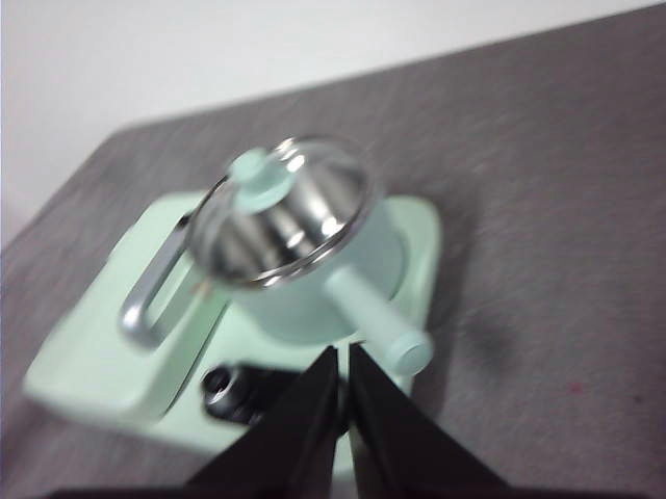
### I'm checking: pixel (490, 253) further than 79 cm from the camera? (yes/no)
no

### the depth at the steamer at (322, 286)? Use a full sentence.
By my estimate, the steamer at (322, 286) is 31.7 cm from the camera.

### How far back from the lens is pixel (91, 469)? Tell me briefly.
The camera is separated from pixel (91, 469) by 44.3 cm.

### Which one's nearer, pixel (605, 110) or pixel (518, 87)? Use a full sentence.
Looking at pixel (605, 110) and pixel (518, 87), the camera sits closer to pixel (605, 110).

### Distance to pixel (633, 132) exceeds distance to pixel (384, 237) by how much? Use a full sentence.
The additional distance from the camera to pixel (633, 132), beyond pixel (384, 237), is 11.5 cm.

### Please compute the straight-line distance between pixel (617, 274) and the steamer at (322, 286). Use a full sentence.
Taking depth into account, pixel (617, 274) and the steamer at (322, 286) are 23.7 cm apart.

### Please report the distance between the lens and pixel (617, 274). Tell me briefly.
The camera is separated from pixel (617, 274) by 37.2 cm.

